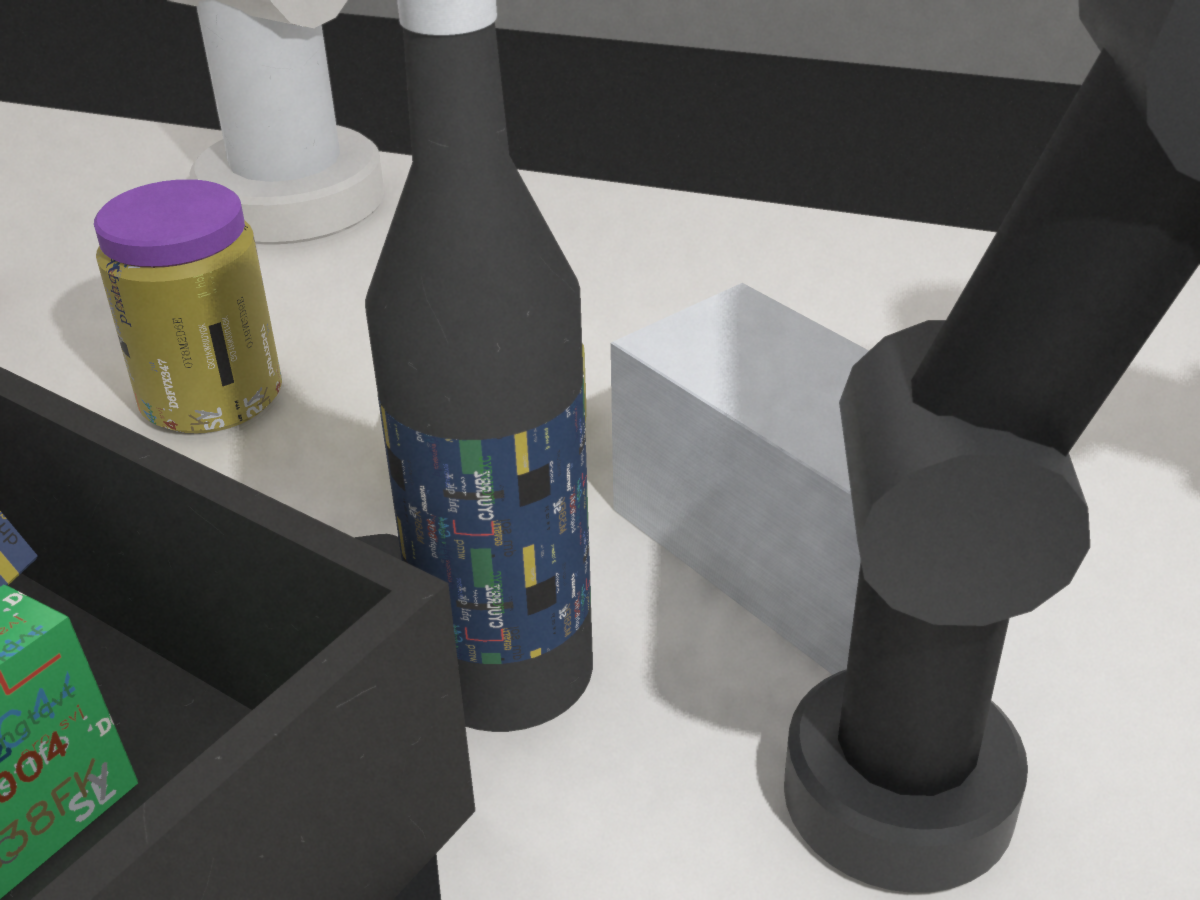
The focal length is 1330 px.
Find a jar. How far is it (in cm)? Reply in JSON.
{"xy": [188, 304], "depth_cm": 67.2}
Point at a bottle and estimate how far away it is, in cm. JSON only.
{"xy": [484, 384], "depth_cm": 44.8}
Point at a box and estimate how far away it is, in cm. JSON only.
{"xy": [744, 459], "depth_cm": 55.9}
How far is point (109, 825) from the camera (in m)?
0.51
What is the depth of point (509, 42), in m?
3.40
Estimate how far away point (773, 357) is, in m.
0.59
